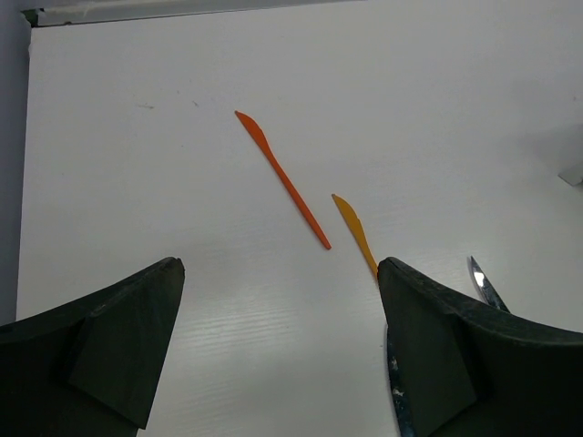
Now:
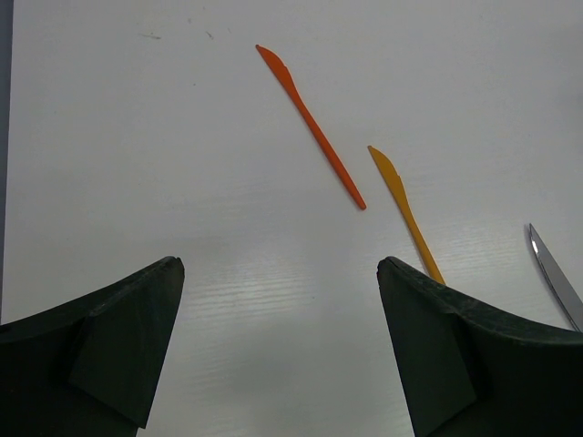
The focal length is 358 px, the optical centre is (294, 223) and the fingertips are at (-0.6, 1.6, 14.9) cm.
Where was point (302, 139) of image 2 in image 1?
[275, 190]
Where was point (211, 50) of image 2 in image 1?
[197, 116]
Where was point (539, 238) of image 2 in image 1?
[480, 269]
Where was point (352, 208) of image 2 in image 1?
[319, 249]
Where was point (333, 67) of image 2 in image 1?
[301, 128]
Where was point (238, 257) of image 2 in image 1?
[221, 294]
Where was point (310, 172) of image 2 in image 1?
[282, 218]
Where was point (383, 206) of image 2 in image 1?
[345, 246]
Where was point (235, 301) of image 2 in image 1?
[220, 333]
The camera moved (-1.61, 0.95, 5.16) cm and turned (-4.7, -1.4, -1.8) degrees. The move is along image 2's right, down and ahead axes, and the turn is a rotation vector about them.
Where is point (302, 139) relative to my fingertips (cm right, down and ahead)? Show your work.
In image 1: (275, 190)
Lens distortion: small
Corrected for the turn = (275, 190) rotated by (4.7, 1.4, 1.8) degrees = (285, 160)
Shift in y = 160 - 139 = 21 px
Pixels from centre = 160 - 223 = -63 px
Depth = (focal length · move down - pixels from centre · move ahead) / shift = (358 · 0.95 - (-63) · 5.16) / 21 = (340.1 - (-325.08)) / 21 = 665.18 / 21 = 31.7 cm
Right of the camera = (x - centre x) · depth / focal length = (302 - 294) · 31.7 / 358 = 0.7 cm
Down from the camera = (y - centre y) · depth / focal length = (139 - 223) · 31.7 / 358 = -7.4 cm
Offset = (right, down, depth) - fingertips = (0.7, -7.4, 31.7) - (-0.6, 1.6, 14.9) = (1.3, -9.0, 16.8) cm
If I closed now, would that point be between the fingertips? no
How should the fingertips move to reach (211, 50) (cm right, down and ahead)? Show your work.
In image 1: (197, 116)
Lens distortion: small
Corrected for the turn = (197, 116) rotated by (4.7, 1.4, 1.8) degrees = (208, 81)
Shift in y = 81 - 50 = 31 px
Pixels from centre = 81 - 223 = -142 px
Depth = (focal length · move down - pixels from centre · move ahead) / shift = (358 · 0.95 - (-142) · 5.16) / 31 = (340.1 - (-732.72)) / 31 = 1072.82 / 31 = 34.6 cm
Right of the camera ≈ -8.0 cm
Down from the camera ≈ -16.9 cm
Offset = (right, down, depth) - fingertips = (-8.0, -16.9, 34.6) - (-0.6, 1.6, 14.9) = (-7.4, -18.5, 19.7) cm
If I closed now, would that point be between the fingertips? no
